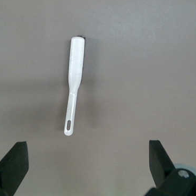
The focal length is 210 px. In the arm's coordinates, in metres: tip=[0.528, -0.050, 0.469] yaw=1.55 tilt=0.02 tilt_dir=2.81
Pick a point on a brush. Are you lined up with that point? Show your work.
Brush: at (74, 76)
Where the gripper would land: (96, 74)
Gap right in the picture ~ -0.061 m
Gap up in the picture ~ 0.001 m
Picture right, in the arm's axes = (cos(yaw), sin(yaw)) = (cos(1.55), sin(1.55)) = (0.021, 1.000)
Picture up, in the arm's axes = (-sin(yaw), cos(yaw)) = (-1.000, 0.021)
Move = gap right * picture right + gap up * picture up = -0.061 * (0.021, 1.000) + 0.001 * (-1.000, 0.021) = (-0.002, -0.061) m
Goal = tip + move = (0.528, -0.050) + (-0.002, -0.061) = (0.526, -0.111) m
Length of the move = sqrt((-0.002)**2 + (-0.061)**2) = 0.061 m
Lined up (within 0.02 m)? 0.061 >= 0.02, so no
